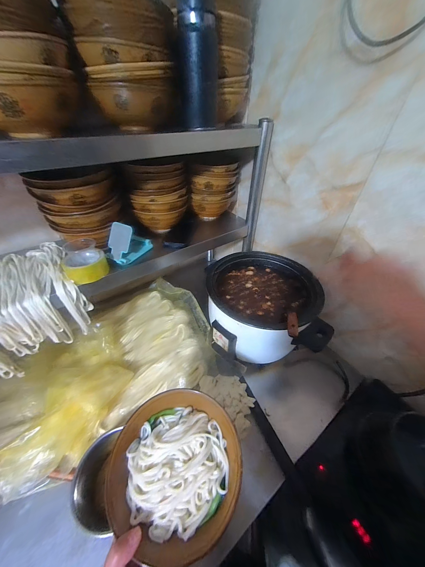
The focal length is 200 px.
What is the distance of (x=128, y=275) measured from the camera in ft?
2.710

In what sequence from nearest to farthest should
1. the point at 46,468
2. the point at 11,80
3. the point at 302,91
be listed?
the point at 11,80 < the point at 46,468 < the point at 302,91

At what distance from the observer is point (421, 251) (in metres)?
0.410

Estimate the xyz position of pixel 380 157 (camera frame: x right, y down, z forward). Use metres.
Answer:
(0.336, -0.251, 0.408)

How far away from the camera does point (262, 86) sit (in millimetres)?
546

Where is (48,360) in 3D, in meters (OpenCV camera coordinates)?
(-0.443, 0.208, 0.553)

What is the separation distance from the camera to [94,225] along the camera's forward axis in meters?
0.493

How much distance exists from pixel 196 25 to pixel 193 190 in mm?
328

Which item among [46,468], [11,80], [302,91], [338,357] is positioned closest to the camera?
[11,80]

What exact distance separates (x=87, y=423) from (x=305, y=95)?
88.6cm

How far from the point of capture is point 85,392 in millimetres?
496

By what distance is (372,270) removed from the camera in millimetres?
487

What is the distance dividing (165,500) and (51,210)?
22.19 inches

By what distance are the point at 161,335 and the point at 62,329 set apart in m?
0.285

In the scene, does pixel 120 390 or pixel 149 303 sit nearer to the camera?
pixel 120 390

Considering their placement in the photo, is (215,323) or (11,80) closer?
(11,80)

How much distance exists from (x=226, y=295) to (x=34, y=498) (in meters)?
0.594

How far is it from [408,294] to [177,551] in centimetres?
59.0

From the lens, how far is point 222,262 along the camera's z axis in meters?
0.664

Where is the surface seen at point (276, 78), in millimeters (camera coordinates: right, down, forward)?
(164, -521, 521)

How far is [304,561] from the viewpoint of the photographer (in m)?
0.585

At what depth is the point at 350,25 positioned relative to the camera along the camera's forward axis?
0.362 metres
